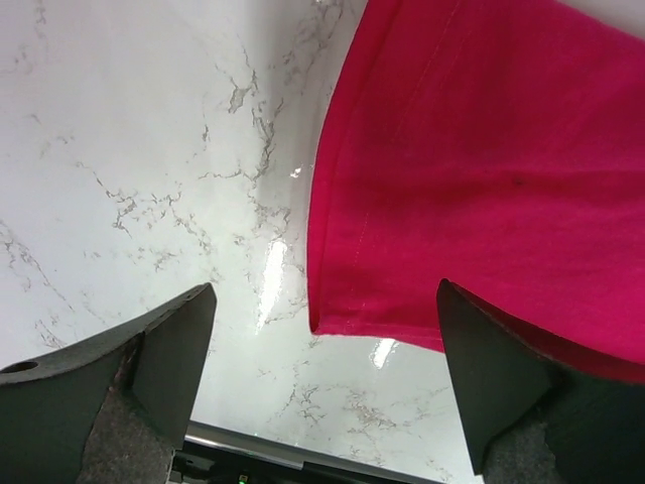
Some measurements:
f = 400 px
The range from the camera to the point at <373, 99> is 14.2 centimetres.
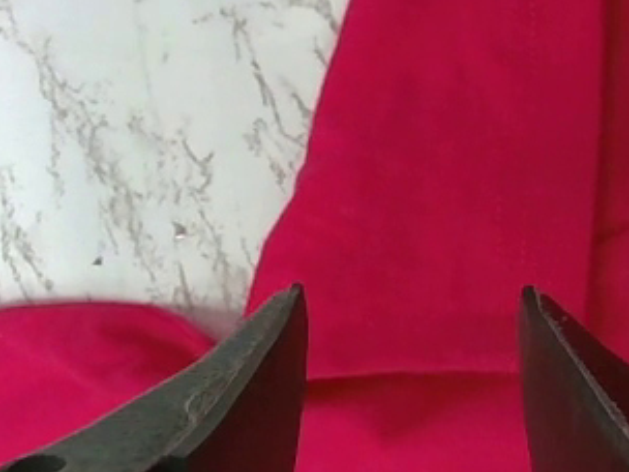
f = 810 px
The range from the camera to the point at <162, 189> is 25.0 centimetres.
